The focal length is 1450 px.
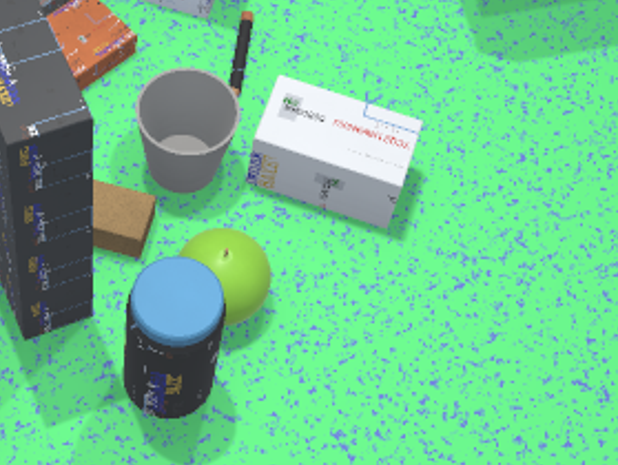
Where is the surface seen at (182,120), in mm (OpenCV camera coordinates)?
(-110, -97, 1259)

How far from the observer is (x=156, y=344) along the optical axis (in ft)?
3.389

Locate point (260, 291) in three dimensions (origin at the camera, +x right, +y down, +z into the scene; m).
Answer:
(-0.039, 0.046, 1.154)

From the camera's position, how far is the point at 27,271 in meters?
1.064

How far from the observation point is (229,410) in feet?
3.807

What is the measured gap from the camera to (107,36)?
1.284 meters

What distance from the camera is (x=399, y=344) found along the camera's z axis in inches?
47.57

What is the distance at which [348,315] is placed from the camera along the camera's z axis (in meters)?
1.215

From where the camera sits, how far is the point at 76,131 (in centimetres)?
92.9

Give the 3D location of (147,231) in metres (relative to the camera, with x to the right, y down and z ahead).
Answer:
(-0.135, -0.001, 1.210)

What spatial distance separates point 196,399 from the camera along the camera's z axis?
1.127 m

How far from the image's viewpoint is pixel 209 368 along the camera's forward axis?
109.2 cm
